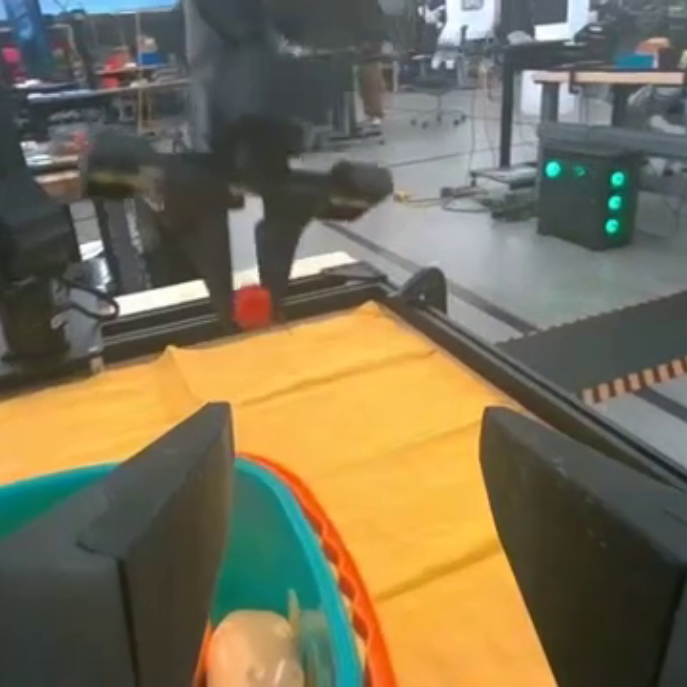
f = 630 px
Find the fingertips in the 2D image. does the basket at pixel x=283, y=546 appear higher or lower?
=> lower
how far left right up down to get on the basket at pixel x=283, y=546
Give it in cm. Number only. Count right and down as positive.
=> (-1.8, 12.5)
